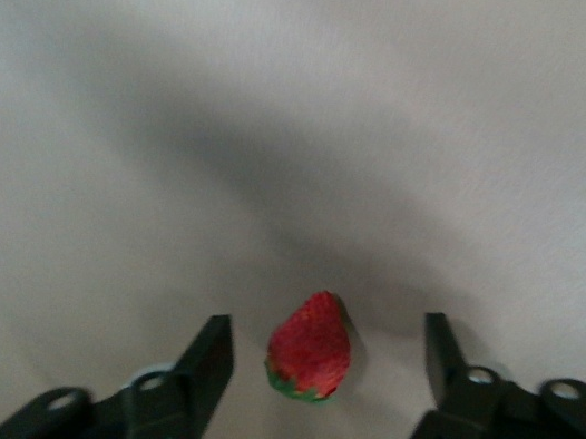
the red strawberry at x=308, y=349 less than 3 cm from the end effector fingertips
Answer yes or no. Yes
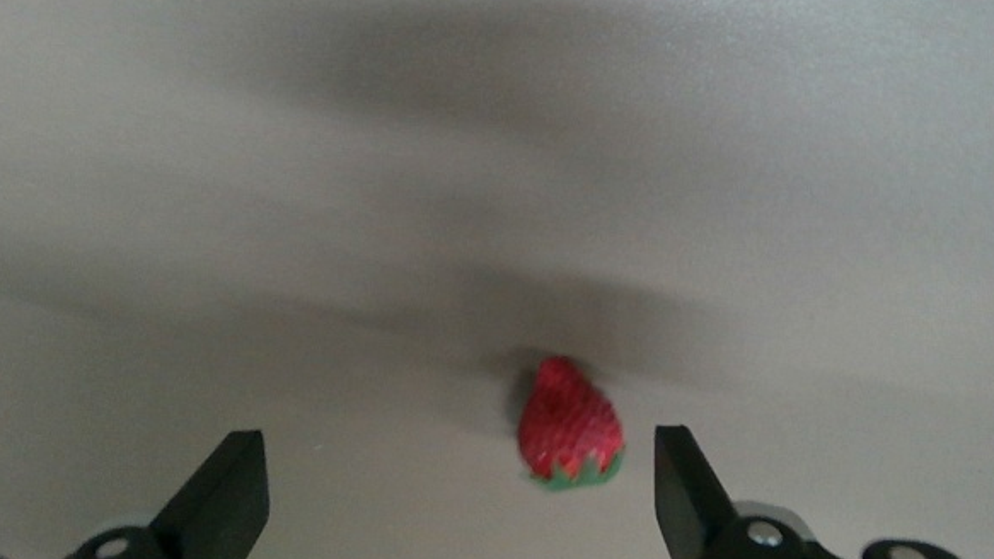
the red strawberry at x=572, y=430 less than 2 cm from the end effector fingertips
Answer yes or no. No
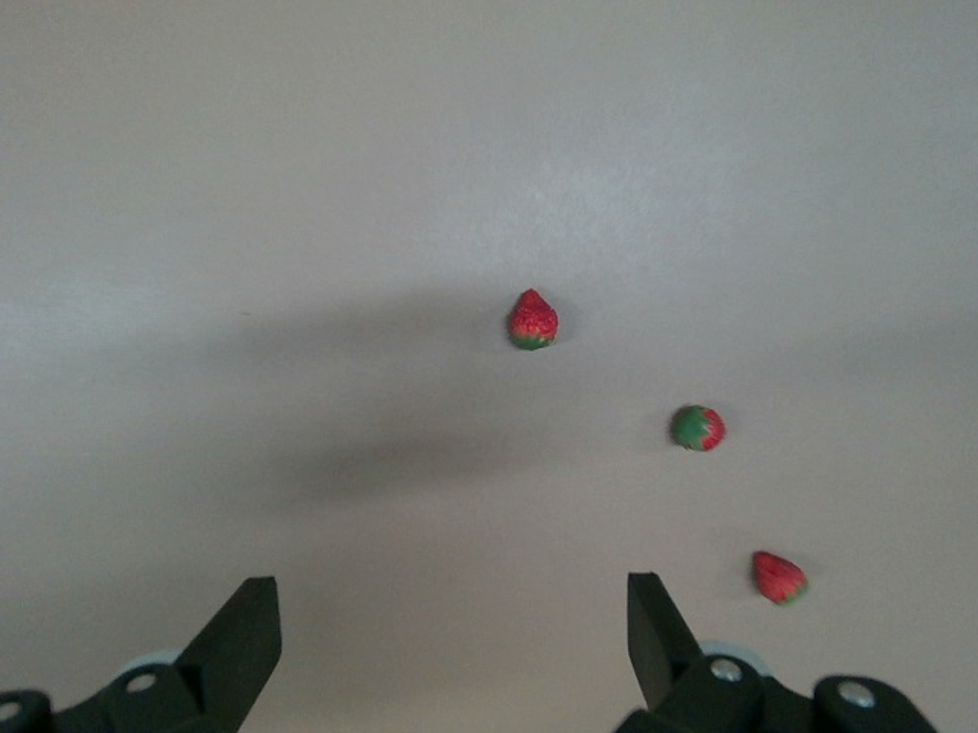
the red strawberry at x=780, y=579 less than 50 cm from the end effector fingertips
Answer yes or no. Yes
